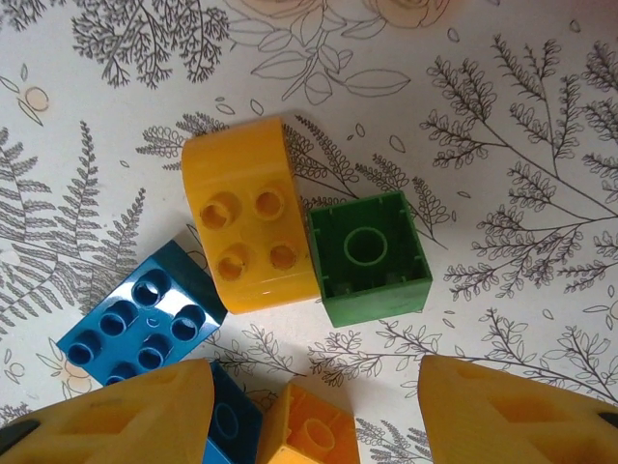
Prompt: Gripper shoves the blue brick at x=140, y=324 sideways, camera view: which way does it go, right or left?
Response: Left.

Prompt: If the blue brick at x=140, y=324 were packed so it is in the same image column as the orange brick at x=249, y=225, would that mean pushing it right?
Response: Yes.

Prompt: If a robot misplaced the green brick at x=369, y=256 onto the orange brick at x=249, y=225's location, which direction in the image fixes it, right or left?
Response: Right.

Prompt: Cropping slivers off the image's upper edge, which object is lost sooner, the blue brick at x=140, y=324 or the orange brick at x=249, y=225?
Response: The orange brick.

